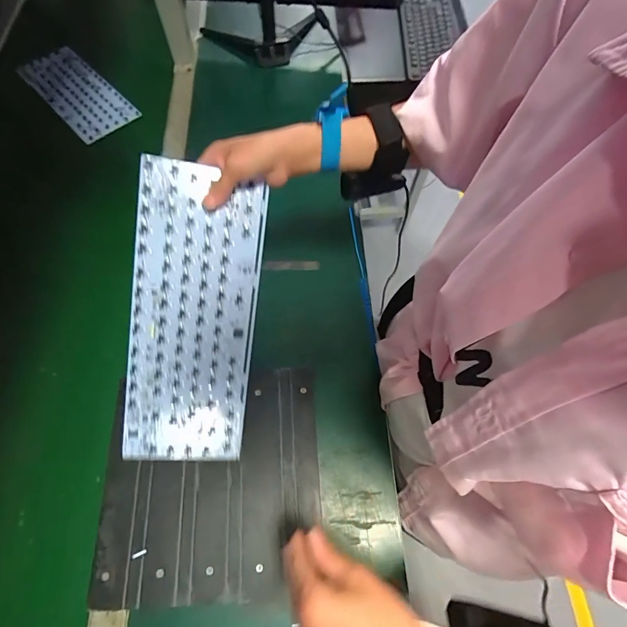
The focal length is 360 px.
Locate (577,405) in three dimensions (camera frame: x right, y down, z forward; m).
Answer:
(0.122, 0.043, 0.175)

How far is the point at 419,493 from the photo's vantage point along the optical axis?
38.6cm

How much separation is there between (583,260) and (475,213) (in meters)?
0.068

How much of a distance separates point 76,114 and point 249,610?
0.887 m

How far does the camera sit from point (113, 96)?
0.728 meters

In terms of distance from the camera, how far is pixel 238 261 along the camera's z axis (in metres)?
0.382

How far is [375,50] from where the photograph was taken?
99.5 centimetres

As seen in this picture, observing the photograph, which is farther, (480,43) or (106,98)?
(106,98)

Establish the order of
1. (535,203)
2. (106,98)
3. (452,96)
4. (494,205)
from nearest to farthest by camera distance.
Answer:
(535,203) < (494,205) < (452,96) < (106,98)

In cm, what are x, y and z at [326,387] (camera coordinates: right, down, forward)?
(1.6, 9.8, 47.7)

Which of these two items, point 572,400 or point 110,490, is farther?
point 110,490

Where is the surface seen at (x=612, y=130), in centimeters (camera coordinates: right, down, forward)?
(12.7, -7.8, 16.6)

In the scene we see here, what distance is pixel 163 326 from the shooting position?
1.216ft

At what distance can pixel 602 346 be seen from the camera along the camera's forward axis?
0.579 feet

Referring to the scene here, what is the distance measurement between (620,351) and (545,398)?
0.123ft

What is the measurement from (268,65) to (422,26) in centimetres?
46.5

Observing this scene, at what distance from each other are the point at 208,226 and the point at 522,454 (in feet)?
1.067

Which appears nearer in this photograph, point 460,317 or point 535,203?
point 535,203

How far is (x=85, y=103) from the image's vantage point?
727 mm

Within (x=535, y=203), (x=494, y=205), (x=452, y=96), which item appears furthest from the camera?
(x=452, y=96)

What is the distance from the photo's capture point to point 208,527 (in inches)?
15.37

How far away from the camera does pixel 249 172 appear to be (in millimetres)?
356

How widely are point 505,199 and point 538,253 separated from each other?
4.2 cm
